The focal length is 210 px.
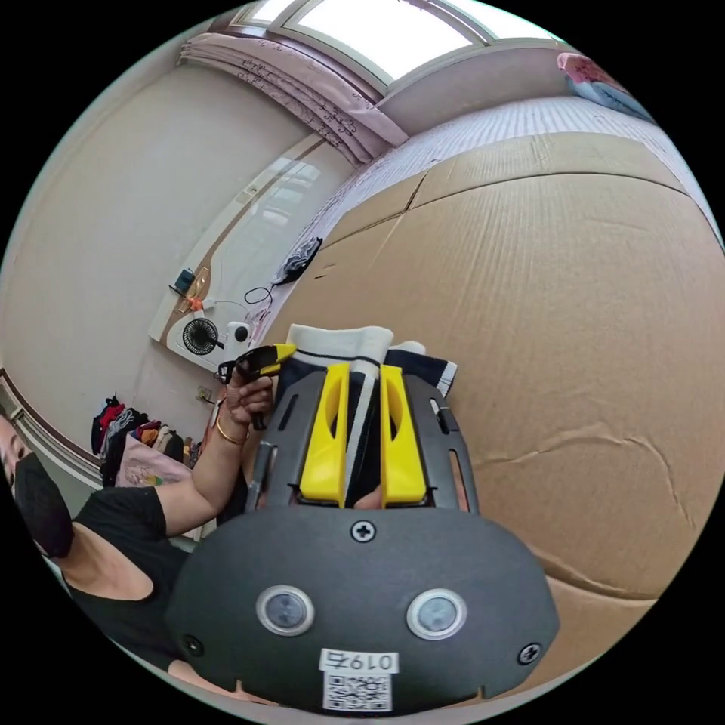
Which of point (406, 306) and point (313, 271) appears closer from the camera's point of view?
point (406, 306)

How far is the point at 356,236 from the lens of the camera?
0.744 metres

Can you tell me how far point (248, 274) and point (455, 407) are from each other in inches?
80.08

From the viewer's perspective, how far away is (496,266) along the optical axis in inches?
9.87

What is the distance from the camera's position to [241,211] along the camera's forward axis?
5.029 feet

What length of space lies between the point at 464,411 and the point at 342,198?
2061 mm

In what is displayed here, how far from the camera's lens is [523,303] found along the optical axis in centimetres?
20.4

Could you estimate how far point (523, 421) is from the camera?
6.30 inches

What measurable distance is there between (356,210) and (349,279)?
28.61 inches

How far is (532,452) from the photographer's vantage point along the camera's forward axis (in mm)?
142

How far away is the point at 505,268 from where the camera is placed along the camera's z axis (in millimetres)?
239

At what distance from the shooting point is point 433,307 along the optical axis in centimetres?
30.8

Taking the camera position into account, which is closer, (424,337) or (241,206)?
(424,337)

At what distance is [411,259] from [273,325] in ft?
2.594

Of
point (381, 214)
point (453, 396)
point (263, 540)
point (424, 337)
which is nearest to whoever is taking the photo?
point (263, 540)

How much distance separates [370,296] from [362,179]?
6.070ft

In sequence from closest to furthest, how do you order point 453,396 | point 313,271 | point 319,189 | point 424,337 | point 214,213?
point 453,396 < point 424,337 < point 313,271 < point 214,213 < point 319,189

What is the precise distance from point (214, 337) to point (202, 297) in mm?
532

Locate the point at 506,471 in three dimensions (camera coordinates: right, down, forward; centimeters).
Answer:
(12.9, 9.3, 15.1)

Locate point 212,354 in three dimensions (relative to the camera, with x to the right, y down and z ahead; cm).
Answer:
(-120.0, -10.6, 145.9)

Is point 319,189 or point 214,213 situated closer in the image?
point 214,213

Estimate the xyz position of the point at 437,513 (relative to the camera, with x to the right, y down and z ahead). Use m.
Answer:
(0.021, 0.040, 0.048)

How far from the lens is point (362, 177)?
152.6cm
